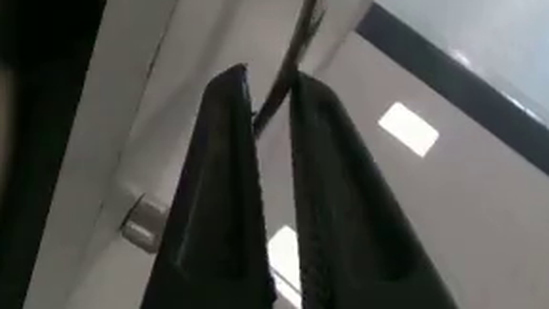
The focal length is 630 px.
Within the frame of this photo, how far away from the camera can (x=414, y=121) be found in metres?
1.44

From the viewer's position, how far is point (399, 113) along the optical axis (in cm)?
144.1

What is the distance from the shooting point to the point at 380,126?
1394mm

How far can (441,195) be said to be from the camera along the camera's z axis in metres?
1.34

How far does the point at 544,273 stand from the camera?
131.0 centimetres

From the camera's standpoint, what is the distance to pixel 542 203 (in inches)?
57.01

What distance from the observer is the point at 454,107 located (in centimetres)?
151.7

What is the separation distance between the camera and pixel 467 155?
4.758ft
